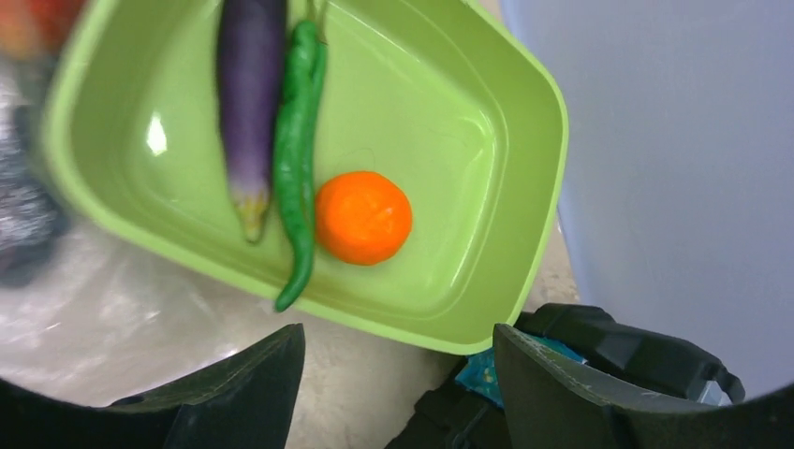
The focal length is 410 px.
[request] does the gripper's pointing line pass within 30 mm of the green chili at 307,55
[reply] no
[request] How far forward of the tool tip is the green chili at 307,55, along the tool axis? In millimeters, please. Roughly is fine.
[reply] 243
